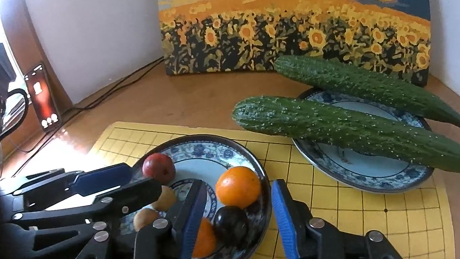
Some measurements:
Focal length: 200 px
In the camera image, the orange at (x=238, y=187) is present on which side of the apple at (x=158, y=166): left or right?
right
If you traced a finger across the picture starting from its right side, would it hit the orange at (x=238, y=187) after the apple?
no
